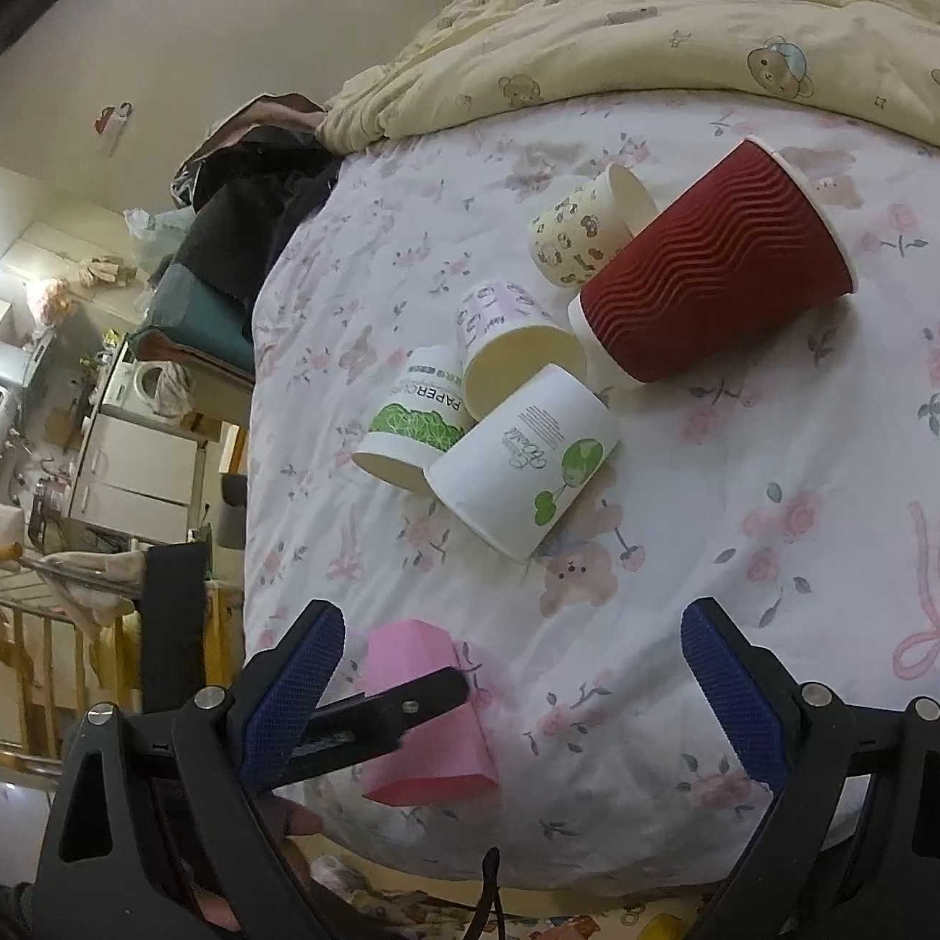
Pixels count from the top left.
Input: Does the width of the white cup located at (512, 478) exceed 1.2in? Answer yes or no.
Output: yes
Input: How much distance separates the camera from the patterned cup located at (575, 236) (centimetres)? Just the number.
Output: 22.4
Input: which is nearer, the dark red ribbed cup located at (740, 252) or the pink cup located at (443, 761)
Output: dark red ribbed cup
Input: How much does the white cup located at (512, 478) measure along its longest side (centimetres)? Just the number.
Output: 8.0
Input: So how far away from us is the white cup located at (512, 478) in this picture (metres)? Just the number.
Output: 0.193
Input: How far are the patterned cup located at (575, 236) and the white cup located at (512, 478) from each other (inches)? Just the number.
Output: 5.7
